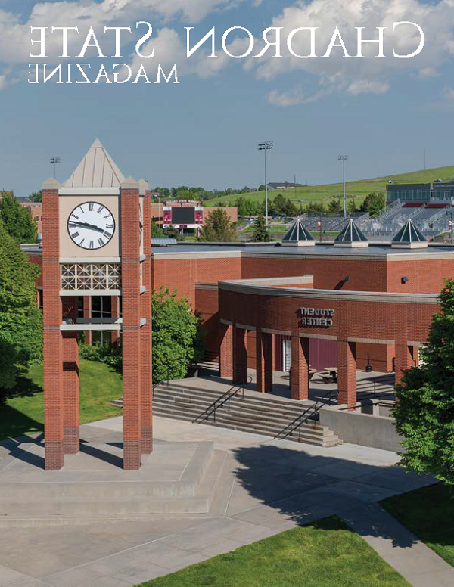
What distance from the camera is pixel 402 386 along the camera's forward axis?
2795 cm

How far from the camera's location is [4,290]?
4884 centimetres

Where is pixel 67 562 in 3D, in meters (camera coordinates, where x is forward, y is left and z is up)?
(26.41, 4.75, -8.02)

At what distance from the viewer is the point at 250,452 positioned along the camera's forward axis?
38.6m

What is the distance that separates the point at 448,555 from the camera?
26469 mm

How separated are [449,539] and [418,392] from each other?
4.99 metres

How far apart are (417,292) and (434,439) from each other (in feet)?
88.4

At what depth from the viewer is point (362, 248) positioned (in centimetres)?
6056

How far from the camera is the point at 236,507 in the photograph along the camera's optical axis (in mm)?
31250

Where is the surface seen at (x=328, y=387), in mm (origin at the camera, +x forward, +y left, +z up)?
(47000, -5360, -4998)

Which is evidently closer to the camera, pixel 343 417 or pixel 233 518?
pixel 233 518

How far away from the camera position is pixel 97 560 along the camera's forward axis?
1045 inches

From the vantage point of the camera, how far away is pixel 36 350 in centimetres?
4738

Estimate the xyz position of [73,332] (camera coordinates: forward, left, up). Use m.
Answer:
(34.38, 5.95, -1.51)

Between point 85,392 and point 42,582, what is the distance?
1009 inches

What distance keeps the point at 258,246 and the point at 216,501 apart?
38.7 m

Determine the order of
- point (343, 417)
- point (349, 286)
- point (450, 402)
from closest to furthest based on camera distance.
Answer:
1. point (450, 402)
2. point (343, 417)
3. point (349, 286)

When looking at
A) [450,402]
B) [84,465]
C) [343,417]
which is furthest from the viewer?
[343,417]

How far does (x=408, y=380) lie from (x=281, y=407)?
15.7 meters

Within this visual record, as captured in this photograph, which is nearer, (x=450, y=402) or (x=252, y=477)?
(x=450, y=402)

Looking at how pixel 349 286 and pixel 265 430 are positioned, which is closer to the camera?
pixel 265 430

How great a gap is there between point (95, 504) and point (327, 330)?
52.7ft

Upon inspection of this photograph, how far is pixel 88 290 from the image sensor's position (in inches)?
1254
